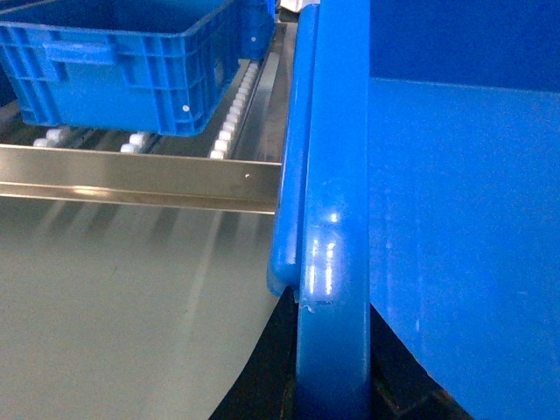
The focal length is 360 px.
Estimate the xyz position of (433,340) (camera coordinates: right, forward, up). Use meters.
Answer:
(0.090, 0.219, -0.077)

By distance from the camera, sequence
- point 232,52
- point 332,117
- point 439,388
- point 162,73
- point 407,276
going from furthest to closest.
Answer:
point 232,52 → point 162,73 → point 407,276 → point 332,117 → point 439,388

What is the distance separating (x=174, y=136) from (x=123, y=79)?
0.12 m

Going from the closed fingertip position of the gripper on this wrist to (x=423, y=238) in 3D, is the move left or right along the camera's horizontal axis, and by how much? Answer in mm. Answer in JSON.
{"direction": "right", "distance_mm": 84}

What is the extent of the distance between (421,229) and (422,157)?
5.9 centimetres

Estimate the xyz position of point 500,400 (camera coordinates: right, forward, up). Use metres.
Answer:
(0.126, 0.209, -0.108)

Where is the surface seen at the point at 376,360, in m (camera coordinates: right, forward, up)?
(0.018, 0.074, -0.030)

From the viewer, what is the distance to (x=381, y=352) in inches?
2.87

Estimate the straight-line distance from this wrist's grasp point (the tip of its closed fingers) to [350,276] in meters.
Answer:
0.03

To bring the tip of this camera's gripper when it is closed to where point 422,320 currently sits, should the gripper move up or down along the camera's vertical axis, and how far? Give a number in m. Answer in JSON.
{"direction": "down", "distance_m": 0.042}

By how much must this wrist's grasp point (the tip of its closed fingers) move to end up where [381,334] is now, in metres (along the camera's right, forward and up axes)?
(0.011, -0.024, -0.003)

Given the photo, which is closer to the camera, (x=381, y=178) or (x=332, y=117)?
(x=332, y=117)

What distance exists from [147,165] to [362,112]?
0.49 metres

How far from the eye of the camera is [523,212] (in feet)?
0.84

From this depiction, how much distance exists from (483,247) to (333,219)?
212 mm

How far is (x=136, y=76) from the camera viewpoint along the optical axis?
549mm

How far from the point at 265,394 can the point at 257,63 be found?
101.2 centimetres

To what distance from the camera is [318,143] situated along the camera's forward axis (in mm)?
86

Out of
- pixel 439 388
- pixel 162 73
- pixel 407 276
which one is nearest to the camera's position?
pixel 439 388

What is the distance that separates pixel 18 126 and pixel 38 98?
0.321 ft

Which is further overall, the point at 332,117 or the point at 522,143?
the point at 522,143

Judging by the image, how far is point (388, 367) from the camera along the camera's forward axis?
7.0 cm

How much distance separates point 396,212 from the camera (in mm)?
248

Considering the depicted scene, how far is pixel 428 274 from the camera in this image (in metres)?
0.24

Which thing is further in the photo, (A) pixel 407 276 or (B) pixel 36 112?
(B) pixel 36 112

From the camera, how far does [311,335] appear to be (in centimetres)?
7.0

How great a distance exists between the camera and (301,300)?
0.243 ft
